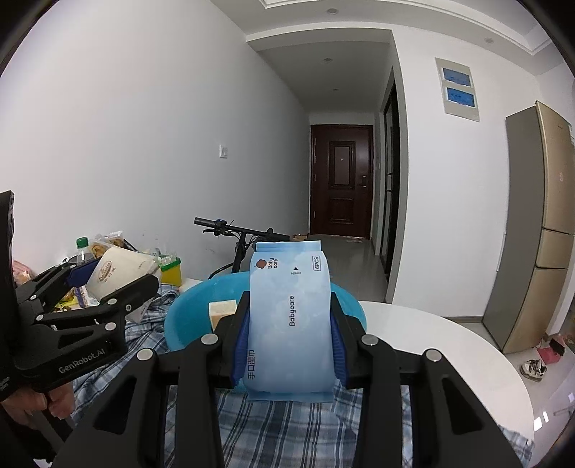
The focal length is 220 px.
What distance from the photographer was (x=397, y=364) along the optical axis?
0.189ft

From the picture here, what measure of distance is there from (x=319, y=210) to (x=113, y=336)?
435.8 cm

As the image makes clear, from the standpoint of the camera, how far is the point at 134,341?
34.3 centimetres

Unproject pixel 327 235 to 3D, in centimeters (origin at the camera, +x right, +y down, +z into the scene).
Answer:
(84.0, -10.4, 440.5)

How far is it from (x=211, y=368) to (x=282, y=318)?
42 mm

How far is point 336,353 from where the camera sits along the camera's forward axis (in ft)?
0.269

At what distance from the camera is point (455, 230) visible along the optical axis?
1.276m

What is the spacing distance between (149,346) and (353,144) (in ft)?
14.022

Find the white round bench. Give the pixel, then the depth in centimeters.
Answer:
(431, 335), 39.6 centimeters

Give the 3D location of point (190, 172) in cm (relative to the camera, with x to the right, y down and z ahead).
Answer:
(-54.7, -39.2, 114.3)

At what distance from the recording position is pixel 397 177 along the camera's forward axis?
2.125 meters

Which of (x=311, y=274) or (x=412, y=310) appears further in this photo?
(x=412, y=310)

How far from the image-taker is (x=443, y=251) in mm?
1346

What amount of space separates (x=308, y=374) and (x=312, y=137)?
4.458m

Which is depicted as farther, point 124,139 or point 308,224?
point 308,224

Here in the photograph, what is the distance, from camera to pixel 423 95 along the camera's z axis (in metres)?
1.100

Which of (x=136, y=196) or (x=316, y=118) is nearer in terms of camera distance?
(x=136, y=196)

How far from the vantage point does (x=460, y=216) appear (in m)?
1.239
